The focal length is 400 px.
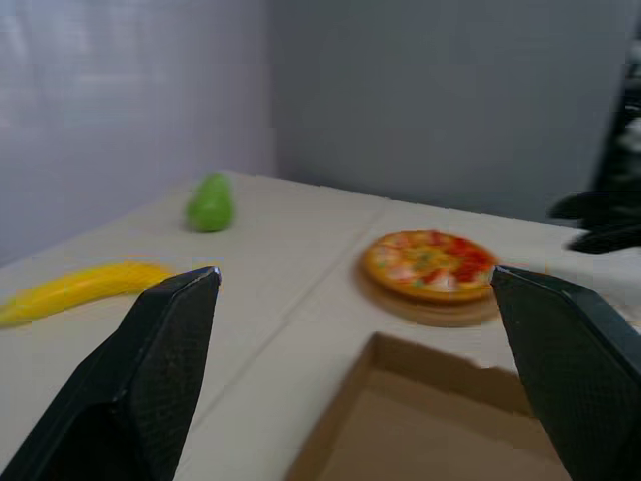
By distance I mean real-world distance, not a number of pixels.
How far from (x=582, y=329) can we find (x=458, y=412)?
0.280 m

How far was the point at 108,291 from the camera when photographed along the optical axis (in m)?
0.447

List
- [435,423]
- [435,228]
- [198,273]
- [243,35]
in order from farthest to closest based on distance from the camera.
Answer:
[243,35] > [435,228] > [435,423] > [198,273]

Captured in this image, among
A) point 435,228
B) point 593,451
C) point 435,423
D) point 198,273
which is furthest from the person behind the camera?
point 435,228

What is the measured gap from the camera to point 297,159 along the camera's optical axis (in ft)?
3.015

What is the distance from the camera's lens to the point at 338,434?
11.39 inches

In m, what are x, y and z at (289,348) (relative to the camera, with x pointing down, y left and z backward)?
(0.104, 0.030, -0.387)

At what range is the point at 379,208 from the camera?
743mm

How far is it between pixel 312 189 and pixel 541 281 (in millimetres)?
752

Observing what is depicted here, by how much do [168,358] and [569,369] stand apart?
72 mm

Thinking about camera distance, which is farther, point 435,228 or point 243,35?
point 243,35

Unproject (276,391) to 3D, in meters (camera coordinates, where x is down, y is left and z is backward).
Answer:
(0.127, 0.037, -0.336)

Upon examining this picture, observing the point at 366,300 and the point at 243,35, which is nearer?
the point at 366,300

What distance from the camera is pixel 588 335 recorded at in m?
0.066

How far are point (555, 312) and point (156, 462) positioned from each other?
0.247ft

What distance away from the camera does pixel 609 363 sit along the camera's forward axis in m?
0.062

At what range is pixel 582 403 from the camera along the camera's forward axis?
0.224ft

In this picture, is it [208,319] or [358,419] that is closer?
[208,319]

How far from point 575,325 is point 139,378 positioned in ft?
0.240

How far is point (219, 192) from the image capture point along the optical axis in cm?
60.4

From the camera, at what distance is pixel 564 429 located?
74 millimetres

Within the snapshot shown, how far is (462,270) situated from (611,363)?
1.398 ft

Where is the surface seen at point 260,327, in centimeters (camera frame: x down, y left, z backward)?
(9.0, 6.3, -41.6)
